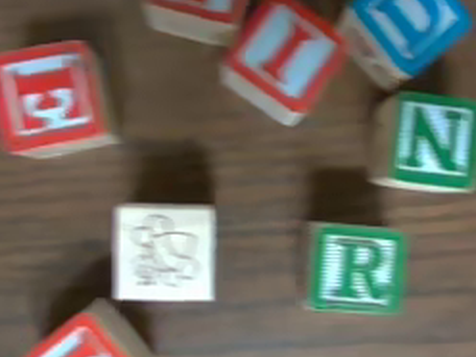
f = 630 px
**Camera-to-white picture cube range? [millimeters] A rough figure will do. Just the number.**
196

**How wide is the white picture cube where the fingers would close on it? [millimeters] A rough figure will do. Just the number.**
32

